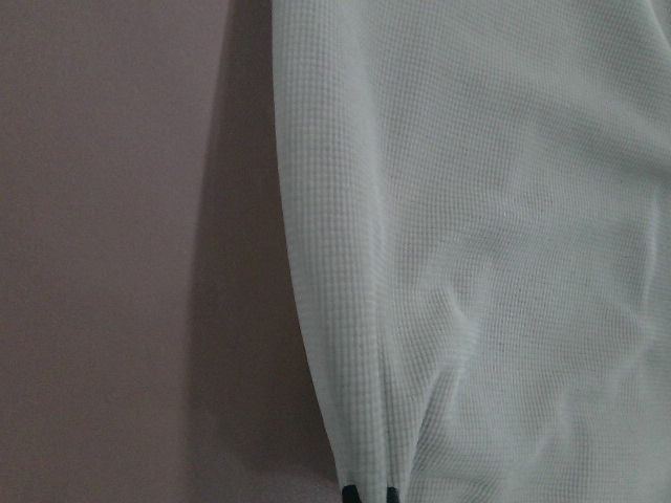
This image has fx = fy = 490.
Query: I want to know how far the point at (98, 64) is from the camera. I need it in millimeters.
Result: 161 millimetres
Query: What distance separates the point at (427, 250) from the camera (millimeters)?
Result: 198 millimetres
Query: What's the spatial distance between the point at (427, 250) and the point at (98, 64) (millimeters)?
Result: 136 millimetres
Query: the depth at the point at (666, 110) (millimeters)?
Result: 257 millimetres
